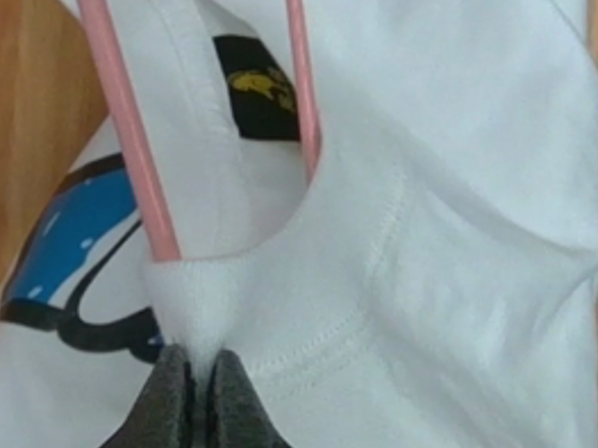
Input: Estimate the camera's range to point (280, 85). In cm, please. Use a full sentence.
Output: The camera's distance to point (280, 85) comes out to 26.9 cm.
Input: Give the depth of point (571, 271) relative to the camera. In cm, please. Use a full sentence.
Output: Judging by eye, point (571, 271) is 27.5 cm from the camera.
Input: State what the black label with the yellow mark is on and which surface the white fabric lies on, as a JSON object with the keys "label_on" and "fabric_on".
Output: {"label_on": "white fabric", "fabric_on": "brown wood-like surface"}
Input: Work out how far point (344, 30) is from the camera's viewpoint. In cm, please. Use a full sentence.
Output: The z-distance from the camera to point (344, 30) is 28.3 cm.
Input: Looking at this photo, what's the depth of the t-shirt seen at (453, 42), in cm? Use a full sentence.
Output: The camera's distance to the t-shirt seen at (453, 42) comes out to 28.1 cm.
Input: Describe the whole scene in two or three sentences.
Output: A white garment with a blue and black printed design lies over a brown wood-like surface, with two thin pink bars running into it from the top. A black label with a yellow mark is visible on the inside of the fabric. Dark gripper fingers at the bottom of the view are at a fold of the white cloth.
